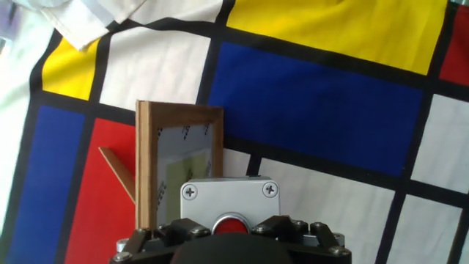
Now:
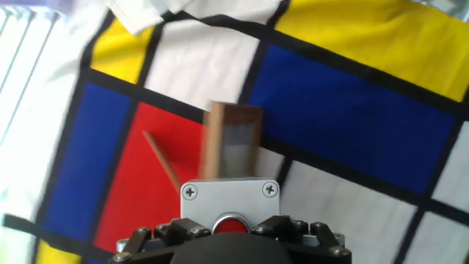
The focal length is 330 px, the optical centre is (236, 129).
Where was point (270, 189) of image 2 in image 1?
moved
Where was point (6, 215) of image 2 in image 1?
out of view
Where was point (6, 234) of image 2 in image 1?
out of view
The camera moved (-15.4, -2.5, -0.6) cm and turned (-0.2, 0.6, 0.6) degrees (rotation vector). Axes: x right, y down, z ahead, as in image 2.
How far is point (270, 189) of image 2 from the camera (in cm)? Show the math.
In image 1: it moved, so can't triangulate
Depth ≈ 18.3 cm
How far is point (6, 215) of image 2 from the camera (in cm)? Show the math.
In image 1: out of view, so can't triangulate
Depth ≈ 43.1 cm
